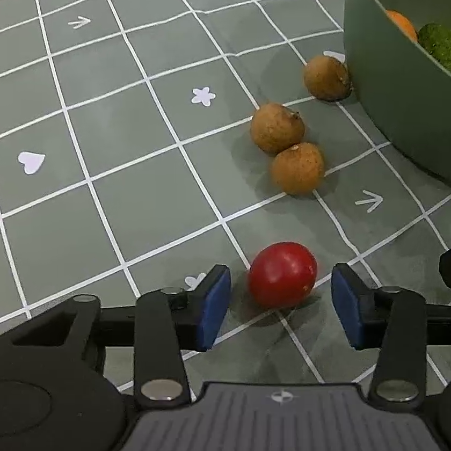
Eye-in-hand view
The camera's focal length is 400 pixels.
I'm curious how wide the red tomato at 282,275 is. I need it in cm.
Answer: 2.8 centimetres
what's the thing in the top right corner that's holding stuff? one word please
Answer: bowl
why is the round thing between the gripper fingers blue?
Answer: it's not blue, it's red
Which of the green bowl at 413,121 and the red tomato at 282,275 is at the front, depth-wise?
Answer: the red tomato
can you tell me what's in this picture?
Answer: a black gripper is reaching around a small round red fruit or veggie on a grey-green surface with white grid lines, with three small brown round things and a green container of produce nearby.
